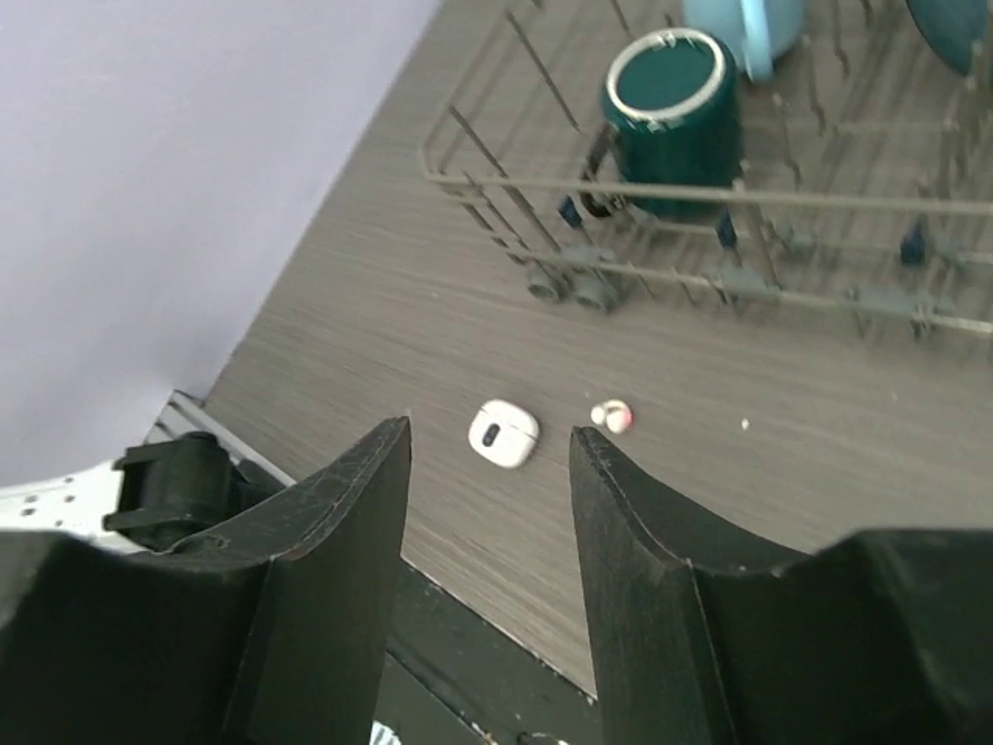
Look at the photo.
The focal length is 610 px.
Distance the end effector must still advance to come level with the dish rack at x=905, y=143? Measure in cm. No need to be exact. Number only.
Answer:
28
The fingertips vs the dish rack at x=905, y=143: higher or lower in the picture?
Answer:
lower
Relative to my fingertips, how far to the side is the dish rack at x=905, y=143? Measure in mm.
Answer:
right 262
